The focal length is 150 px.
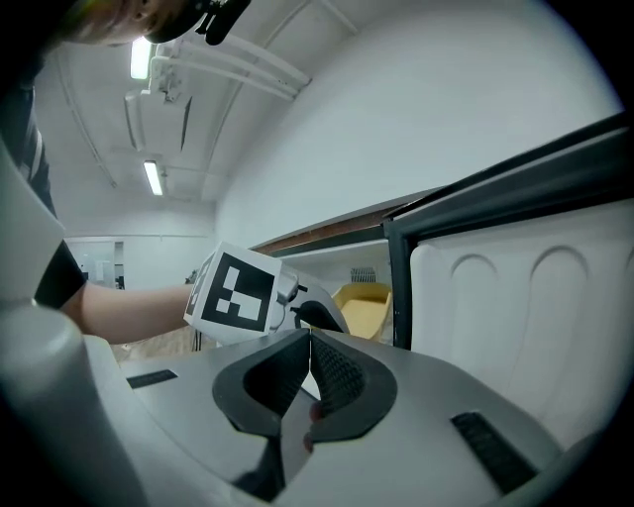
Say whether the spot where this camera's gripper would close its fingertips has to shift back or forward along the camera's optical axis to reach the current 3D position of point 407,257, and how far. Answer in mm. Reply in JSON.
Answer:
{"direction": "forward", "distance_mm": 24}

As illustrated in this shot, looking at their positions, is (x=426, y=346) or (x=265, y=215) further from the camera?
(x=265, y=215)

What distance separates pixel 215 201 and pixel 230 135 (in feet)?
8.214

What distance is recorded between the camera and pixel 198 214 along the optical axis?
347.3cm

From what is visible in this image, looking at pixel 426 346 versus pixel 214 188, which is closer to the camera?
pixel 426 346

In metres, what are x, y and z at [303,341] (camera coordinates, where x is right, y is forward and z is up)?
(-0.009, 0.096, -0.062)

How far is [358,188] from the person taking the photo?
69.6 centimetres

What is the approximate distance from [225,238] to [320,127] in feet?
8.794

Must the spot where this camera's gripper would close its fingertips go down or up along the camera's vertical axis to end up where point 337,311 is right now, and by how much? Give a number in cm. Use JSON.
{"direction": "down", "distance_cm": 3.0}

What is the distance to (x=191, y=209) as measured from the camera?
3347mm

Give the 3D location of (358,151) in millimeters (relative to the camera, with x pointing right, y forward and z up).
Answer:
(214, 674, 533)

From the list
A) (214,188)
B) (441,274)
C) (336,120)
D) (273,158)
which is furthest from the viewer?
(214,188)

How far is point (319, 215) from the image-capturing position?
35.07 inches

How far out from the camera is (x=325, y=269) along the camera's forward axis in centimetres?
57.9

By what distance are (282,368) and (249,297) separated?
60 millimetres

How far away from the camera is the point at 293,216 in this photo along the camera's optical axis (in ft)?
3.534

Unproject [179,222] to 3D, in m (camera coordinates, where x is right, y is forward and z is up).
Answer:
(-3.642, 3.111, 0.829)

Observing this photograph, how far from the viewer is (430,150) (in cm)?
44.1

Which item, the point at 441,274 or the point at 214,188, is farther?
the point at 214,188

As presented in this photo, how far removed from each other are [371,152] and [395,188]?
233 mm

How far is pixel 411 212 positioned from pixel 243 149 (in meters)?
2.822

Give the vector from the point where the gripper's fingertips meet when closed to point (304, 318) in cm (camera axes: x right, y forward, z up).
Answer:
(-0.9, 8.4, -3.4)

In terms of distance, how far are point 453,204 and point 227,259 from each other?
17.3 cm

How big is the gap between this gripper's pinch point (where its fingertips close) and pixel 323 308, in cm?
8.9

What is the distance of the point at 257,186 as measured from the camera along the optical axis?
154.8cm

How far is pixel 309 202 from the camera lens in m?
0.948

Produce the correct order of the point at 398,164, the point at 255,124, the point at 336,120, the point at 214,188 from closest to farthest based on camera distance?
the point at 398,164 → the point at 336,120 → the point at 255,124 → the point at 214,188
